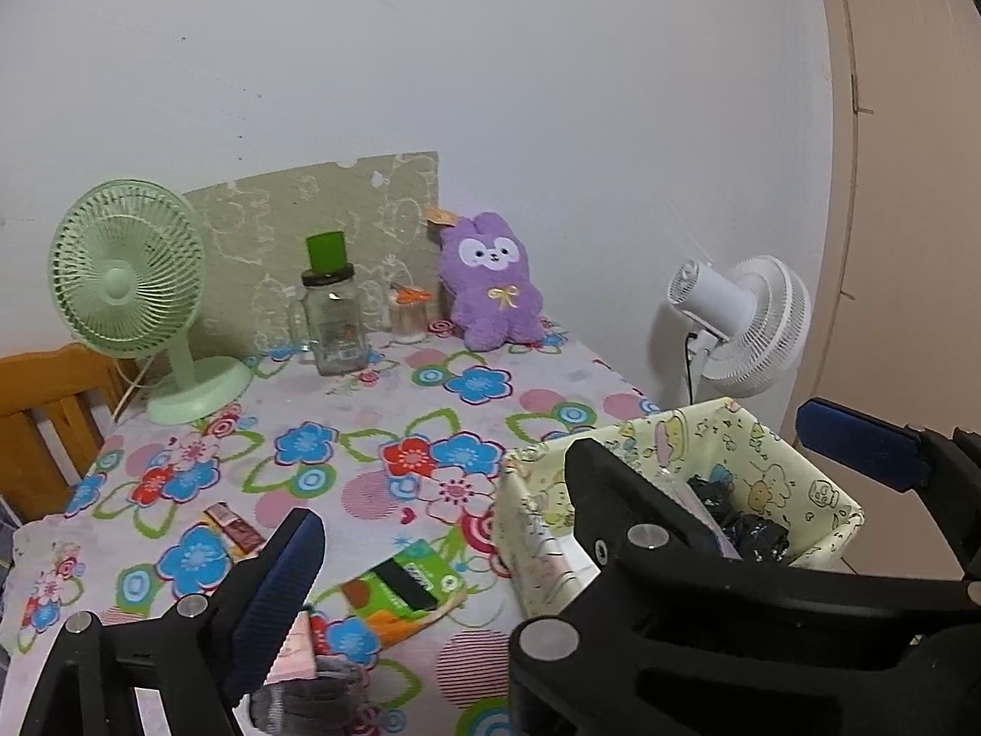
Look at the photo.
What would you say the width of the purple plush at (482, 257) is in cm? 11.8
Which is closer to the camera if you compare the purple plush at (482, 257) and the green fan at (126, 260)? green fan
